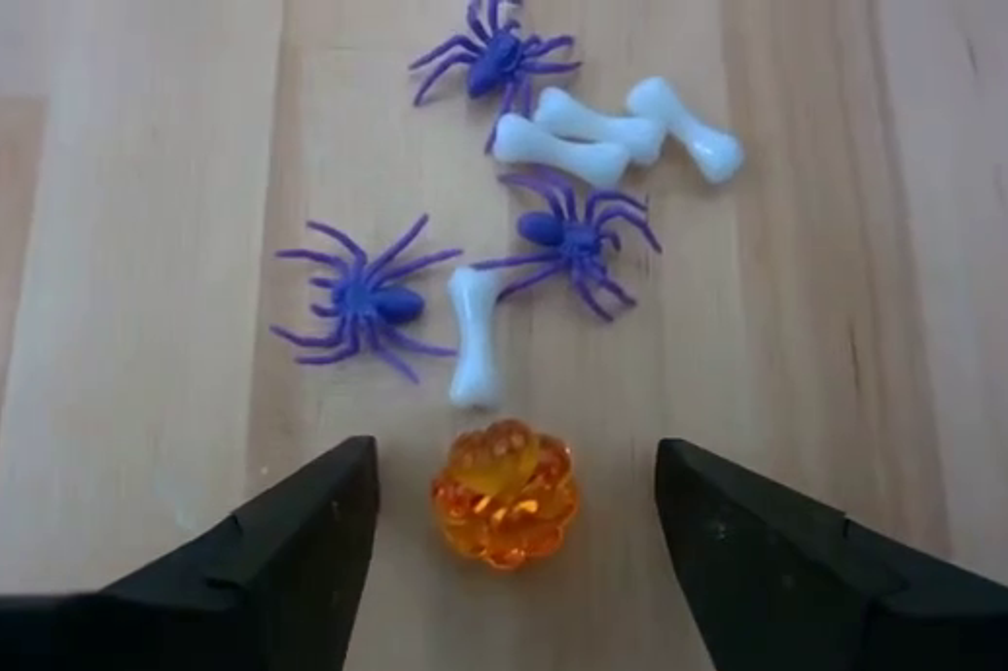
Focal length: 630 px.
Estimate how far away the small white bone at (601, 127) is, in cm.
11.7
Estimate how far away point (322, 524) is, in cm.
7.6
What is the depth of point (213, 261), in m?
0.12
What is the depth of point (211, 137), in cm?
12.0
